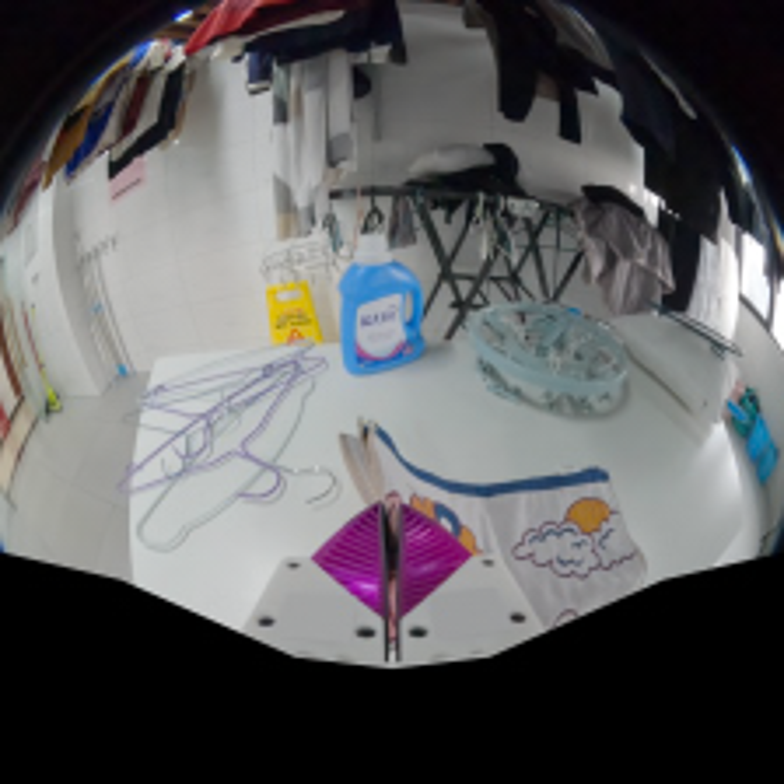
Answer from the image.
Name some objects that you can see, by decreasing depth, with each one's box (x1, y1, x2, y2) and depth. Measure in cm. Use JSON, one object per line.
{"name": "yellow caution sign", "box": [266, 280, 322, 343], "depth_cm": 140.7}
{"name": "gray hanging garment", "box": [388, 196, 416, 248], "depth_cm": 108.5}
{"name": "black folding drying rack", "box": [329, 186, 584, 340], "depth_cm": 105.9}
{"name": "gray hanging garment", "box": [570, 200, 676, 315], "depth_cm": 85.2}
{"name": "light blue plastic basket", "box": [469, 301, 626, 416], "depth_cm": 47.0}
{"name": "blue detergent bottle", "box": [340, 234, 424, 374], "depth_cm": 46.8}
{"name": "white cloth with cloud print", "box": [343, 427, 648, 626], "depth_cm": 25.8}

